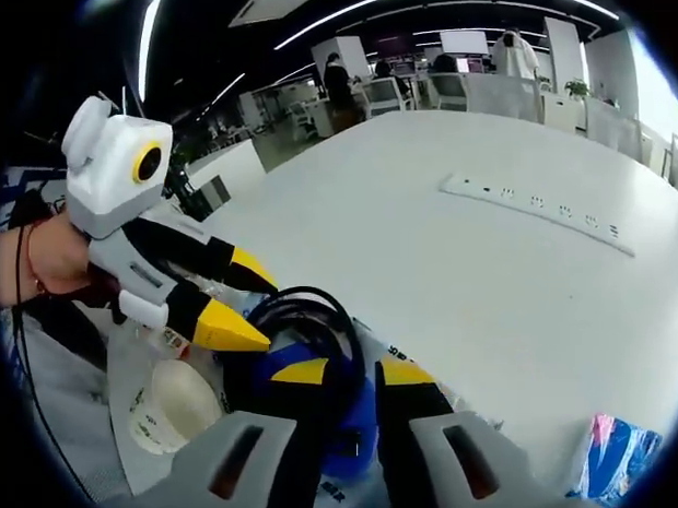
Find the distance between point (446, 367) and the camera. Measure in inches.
roughly 4.9 in

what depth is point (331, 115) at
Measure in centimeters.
roughly 340.6 cm

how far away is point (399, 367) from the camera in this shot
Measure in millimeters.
roughly 96 mm

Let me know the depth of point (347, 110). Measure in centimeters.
roughly 293.8 cm

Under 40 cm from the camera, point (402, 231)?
yes

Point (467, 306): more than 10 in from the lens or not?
no

